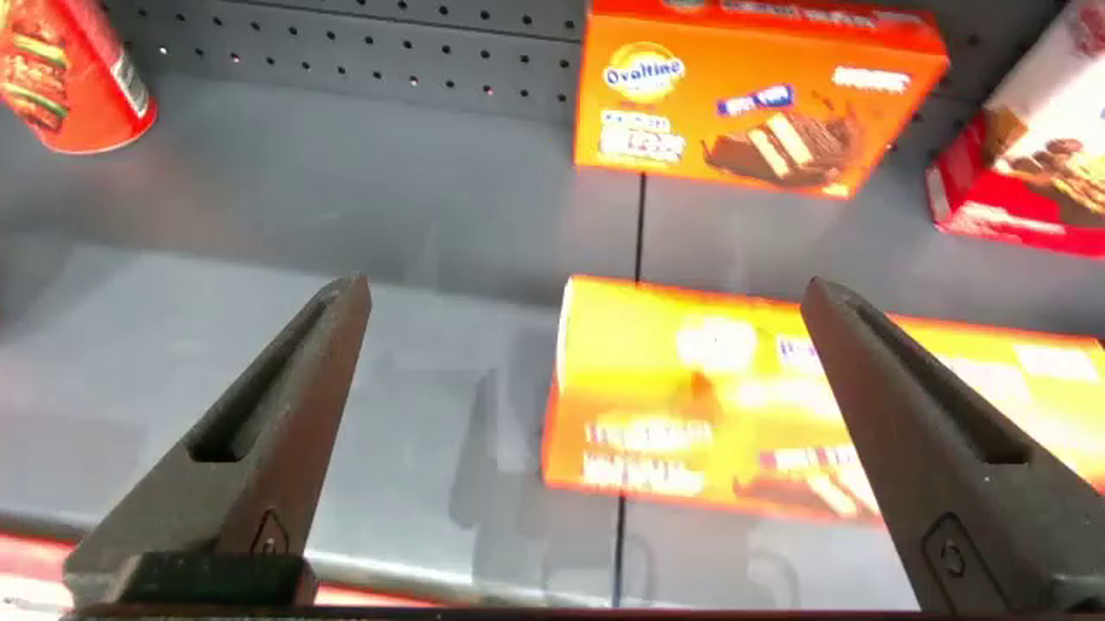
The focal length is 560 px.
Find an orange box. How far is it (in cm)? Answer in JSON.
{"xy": [753, 94], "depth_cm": 34.2}
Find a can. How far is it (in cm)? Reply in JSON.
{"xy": [75, 92], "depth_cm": 35.2}
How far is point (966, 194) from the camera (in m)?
0.358
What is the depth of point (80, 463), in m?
0.262
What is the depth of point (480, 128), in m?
0.418
